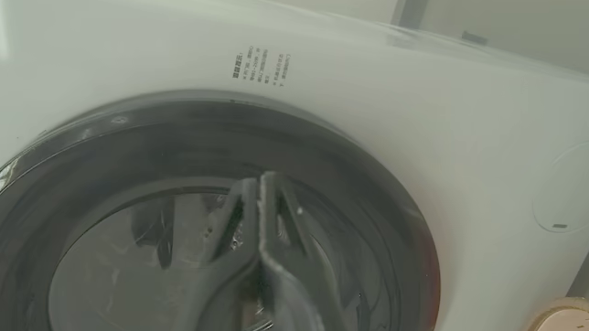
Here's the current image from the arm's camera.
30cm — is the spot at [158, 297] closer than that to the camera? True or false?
false
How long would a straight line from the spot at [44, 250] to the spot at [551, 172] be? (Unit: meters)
Roughly 0.490m in a straight line.
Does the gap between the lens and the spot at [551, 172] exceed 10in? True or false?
true
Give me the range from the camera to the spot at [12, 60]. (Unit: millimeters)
I'd estimate 333mm.
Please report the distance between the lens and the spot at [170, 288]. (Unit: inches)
I'd say 18.3in.
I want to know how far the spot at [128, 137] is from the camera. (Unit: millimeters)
The camera is 337mm from the spot at [128, 137].
